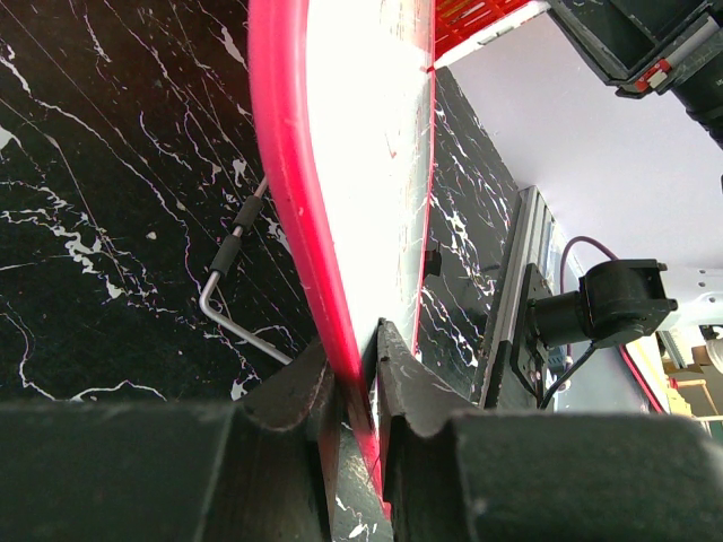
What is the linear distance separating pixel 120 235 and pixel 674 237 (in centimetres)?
85.1

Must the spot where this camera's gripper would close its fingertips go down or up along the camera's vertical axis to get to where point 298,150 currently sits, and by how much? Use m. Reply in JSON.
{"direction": "up", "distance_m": 0.037}

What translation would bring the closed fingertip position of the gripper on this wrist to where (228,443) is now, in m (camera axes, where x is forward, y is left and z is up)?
(-0.110, 0.010, 0.004)

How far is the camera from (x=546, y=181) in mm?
756

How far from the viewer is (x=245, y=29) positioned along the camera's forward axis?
33.4 centimetres

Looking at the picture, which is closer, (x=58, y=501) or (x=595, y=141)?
(x=58, y=501)

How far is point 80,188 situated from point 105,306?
6.0cm

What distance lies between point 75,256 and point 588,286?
1.642 feet

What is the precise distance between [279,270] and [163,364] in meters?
0.097

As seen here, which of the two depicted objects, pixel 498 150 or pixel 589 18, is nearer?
pixel 589 18

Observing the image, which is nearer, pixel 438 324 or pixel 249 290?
pixel 249 290

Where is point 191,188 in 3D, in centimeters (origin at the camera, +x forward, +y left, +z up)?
(25.9, 10.1, 5.1)

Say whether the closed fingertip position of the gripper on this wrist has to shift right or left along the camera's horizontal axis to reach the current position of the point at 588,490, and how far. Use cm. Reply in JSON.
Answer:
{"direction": "right", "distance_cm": 1.7}

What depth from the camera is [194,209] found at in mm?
256

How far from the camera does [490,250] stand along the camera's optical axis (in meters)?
0.559

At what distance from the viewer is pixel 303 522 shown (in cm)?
7.2

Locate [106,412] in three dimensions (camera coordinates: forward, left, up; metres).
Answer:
(0.034, 0.020, -0.011)

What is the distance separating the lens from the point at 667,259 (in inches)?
30.92

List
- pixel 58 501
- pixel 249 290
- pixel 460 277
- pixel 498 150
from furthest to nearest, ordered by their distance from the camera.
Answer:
pixel 498 150 > pixel 460 277 > pixel 249 290 > pixel 58 501

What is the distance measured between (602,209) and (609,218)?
23mm

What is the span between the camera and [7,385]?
170mm

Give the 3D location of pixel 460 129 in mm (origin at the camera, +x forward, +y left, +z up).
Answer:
(603, -133, 200)

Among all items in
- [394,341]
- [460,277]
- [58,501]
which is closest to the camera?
[58,501]

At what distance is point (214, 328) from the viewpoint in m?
0.243

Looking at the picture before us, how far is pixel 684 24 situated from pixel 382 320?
0.273 meters

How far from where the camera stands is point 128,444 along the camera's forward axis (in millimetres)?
32

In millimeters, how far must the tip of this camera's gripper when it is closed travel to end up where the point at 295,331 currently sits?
143
